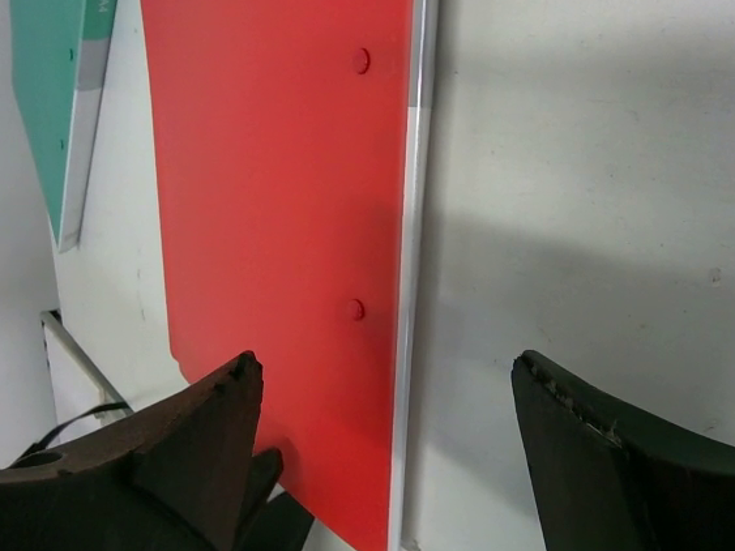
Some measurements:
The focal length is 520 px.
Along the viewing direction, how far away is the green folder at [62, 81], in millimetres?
Roughly 404 mm from the viewpoint.

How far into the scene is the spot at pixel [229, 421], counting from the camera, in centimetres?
That's 11.8 cm.

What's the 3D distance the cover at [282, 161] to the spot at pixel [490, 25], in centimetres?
~10.5 cm

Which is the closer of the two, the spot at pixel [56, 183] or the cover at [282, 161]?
It looks like the cover at [282, 161] is nearer.

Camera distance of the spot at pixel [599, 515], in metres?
Maybe 0.085 m.

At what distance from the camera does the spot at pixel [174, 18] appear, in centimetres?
Close to 28.4 cm.

